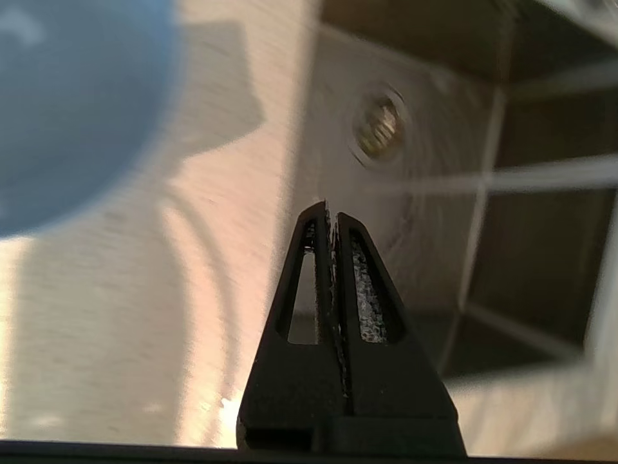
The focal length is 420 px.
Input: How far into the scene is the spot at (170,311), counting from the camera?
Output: About 27.8 cm from the camera.
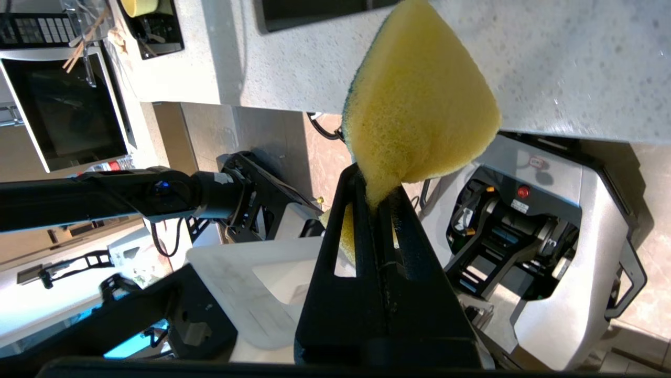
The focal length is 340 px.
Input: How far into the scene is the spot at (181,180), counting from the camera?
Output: About 56.2 cm from the camera.
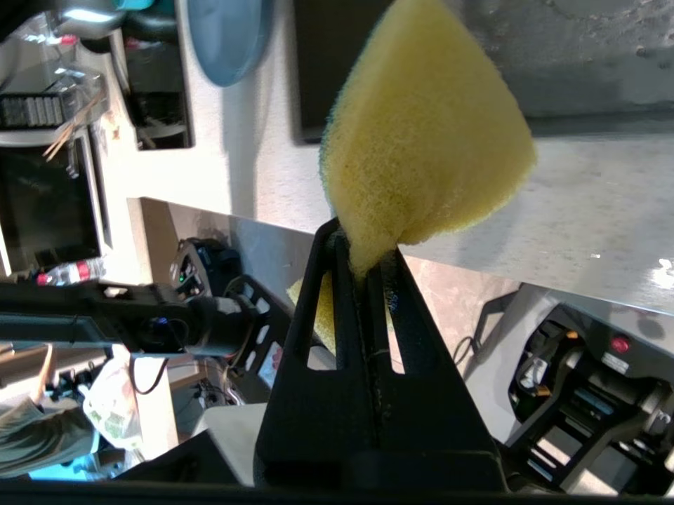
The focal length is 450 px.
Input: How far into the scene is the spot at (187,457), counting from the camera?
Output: About 31.0 cm from the camera.
